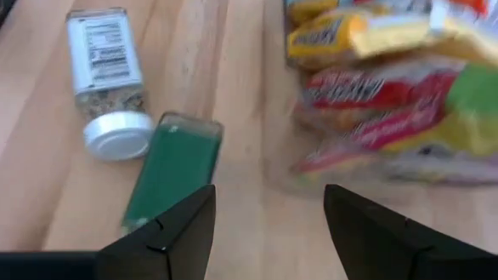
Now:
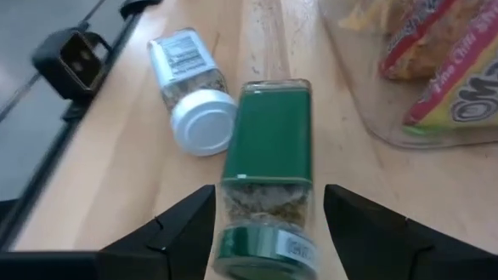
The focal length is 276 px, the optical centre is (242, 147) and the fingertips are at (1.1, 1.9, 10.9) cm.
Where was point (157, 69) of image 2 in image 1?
[75, 61]
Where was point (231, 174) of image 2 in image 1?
[133, 216]
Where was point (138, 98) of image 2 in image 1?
[48, 63]
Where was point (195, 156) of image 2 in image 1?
[105, 161]
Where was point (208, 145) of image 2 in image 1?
[119, 156]
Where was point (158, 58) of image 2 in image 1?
[78, 44]
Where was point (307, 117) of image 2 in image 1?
[211, 163]
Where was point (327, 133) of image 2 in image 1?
[230, 161]
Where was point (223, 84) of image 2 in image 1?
[143, 100]
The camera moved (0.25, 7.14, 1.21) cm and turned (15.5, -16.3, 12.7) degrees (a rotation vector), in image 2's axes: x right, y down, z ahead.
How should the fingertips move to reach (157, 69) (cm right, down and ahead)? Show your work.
Same point in image 1: (75, 61)
Lens distortion: small
Without the rotation = (75, 61) rotated by (-15.5, 16.3, -12.7) degrees = (167, 168)
Shift in y = 168 - 69 = 99 px
Pixels from centre = 168 - 147 = 21 px
Depth = (focal length · move down - pixels from centre · move ahead) / shift = (276 · 7.14 - 21 · 1.21) / 99 = (1970.64 - 25.41) / 99 = 1945.23 / 99 = 19.6 cm
Right of the camera = (x - centre x) · depth / focal length = (157 - 242) · 19.6 / 276 = -6.0 cm
Down from the camera = (y - centre y) · depth / focal length = (69 - 147) · 19.6 / 276 = -5.5 cm
Offset = (right, down, depth) - fingertips = (-6.0, -5.5, 19.6) - (1.1, 1.9, 10.9) = (-7.1, -7.4, 8.7) cm
Is that point where the fingertips would close? no
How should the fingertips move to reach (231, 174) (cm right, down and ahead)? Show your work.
Same point in image 1: (133, 216)
Lens distortion: small
Without the rotation = (133, 216) rotated by (-15.5, 16.3, -12.7) degrees = (236, 311)
Shift in y = 311 - 174 = 137 px
Pixels from centre = 311 - 147 = 164 px
Depth = (focal length · move down - pixels from centre · move ahead) / shift = (276 · 7.14 - 164 · 1.21) / 137 = (1970.64 - 198.44) / 137 = 1772.2 / 137 = 12.9 cm
Right of the camera = (x - centre x) · depth / focal length = (231 - 242) · 12.9 / 276 = -0.5 cm
Down from the camera = (y - centre y) · depth / focal length = (174 - 147) · 12.9 / 276 = 1.3 cm
Offset = (right, down, depth) - fingertips = (-0.5, 1.3, 12.9) - (1.1, 1.9, 10.9) = (-1.6, -0.6, 2.0) cm
Is that point where the fingertips would close? no
